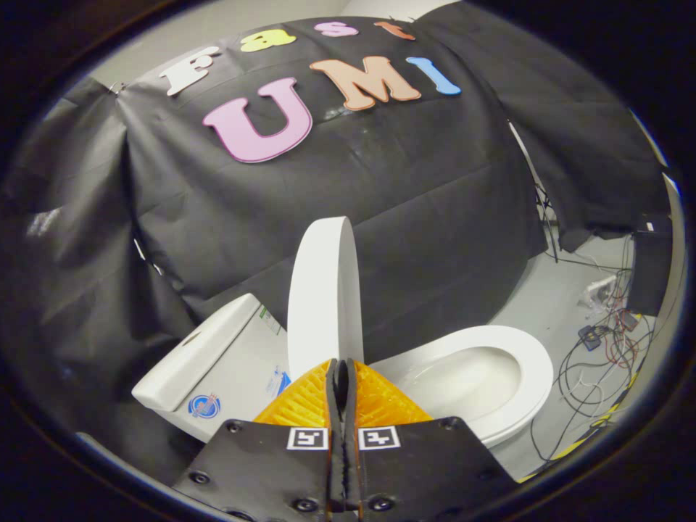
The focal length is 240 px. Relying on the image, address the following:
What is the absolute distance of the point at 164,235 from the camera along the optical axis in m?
0.52

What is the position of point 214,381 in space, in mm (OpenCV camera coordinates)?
(-166, 169, 223)

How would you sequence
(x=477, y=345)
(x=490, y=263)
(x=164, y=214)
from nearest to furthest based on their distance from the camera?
(x=477, y=345) < (x=164, y=214) < (x=490, y=263)

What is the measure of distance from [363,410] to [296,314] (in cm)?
8.4

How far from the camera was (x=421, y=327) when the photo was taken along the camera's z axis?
756 millimetres

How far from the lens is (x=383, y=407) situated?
82mm

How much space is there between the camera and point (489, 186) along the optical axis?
729 millimetres

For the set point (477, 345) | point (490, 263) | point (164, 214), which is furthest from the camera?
point (490, 263)

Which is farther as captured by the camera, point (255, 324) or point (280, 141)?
point (280, 141)

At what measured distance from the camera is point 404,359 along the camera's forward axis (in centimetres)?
42.1

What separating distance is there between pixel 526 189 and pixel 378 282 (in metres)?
0.85

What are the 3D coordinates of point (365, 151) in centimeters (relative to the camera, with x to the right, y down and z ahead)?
(5.2, -36.8, 62.5)

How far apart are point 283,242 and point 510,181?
2.982 ft

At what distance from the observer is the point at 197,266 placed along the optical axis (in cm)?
55.7

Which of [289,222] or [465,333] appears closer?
[465,333]

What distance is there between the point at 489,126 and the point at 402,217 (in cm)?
65.1

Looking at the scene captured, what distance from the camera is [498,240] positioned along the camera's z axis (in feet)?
2.55

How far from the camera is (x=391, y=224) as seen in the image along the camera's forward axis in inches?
26.45

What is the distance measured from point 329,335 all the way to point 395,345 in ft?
2.26

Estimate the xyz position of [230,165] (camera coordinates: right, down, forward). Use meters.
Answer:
(-0.325, -0.309, 0.557)

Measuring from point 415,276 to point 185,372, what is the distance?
663 mm

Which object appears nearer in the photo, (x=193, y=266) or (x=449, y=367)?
(x=449, y=367)

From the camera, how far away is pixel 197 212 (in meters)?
0.55
